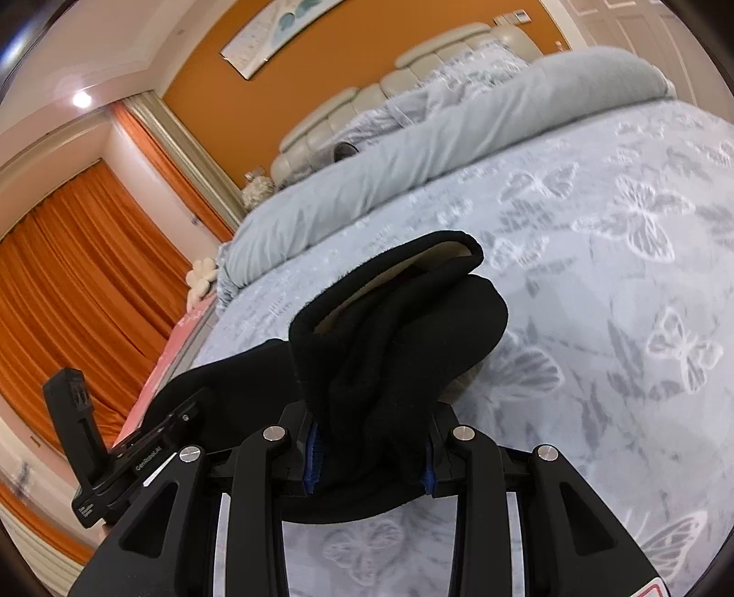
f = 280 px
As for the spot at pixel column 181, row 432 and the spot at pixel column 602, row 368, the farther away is the spot at pixel column 181, row 432.
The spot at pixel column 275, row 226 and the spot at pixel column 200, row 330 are 1135 mm apart.
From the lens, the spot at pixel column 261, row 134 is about 1699 mm away.
